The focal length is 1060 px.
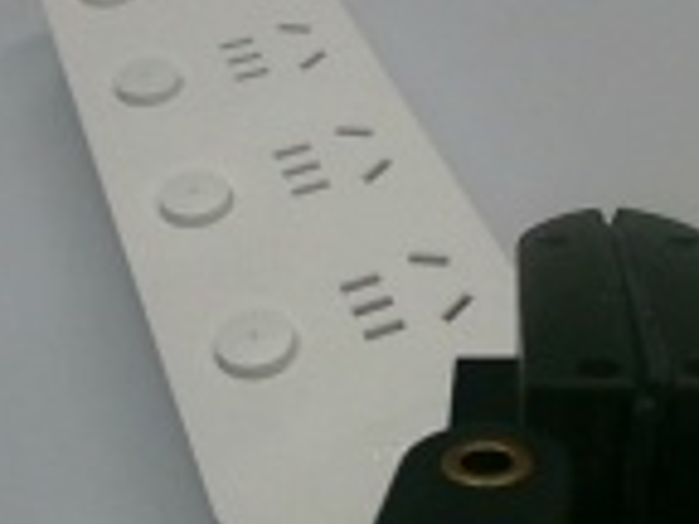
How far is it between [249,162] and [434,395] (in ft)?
0.246

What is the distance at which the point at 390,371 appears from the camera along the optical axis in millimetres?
192

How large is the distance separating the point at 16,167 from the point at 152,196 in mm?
68

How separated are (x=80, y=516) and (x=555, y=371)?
0.150 meters

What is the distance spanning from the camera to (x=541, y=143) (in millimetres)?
277

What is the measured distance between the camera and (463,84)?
0.296m

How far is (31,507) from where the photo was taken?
214 millimetres

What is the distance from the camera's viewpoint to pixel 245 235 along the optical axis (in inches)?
8.70

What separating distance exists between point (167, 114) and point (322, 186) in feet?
0.146

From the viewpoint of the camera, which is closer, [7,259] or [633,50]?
[7,259]

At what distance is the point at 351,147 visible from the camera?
236 millimetres

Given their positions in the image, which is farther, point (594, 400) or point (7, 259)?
point (7, 259)

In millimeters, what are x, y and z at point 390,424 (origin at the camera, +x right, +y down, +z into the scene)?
(8, 28, 184)

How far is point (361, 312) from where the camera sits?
0.203 m

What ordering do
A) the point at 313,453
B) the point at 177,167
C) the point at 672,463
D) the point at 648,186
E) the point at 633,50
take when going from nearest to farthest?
1. the point at 672,463
2. the point at 313,453
3. the point at 177,167
4. the point at 648,186
5. the point at 633,50

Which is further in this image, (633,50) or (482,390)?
(633,50)

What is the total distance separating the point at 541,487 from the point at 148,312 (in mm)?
148

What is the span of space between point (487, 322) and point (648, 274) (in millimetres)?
101

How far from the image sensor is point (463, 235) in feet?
0.704

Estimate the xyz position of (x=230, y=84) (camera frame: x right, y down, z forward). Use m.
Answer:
(-0.026, -0.040, 0.255)

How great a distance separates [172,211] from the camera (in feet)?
0.736

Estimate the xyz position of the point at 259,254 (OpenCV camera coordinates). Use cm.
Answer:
(-1.7, -0.1, 21.6)

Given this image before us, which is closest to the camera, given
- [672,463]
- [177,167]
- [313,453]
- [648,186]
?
[672,463]
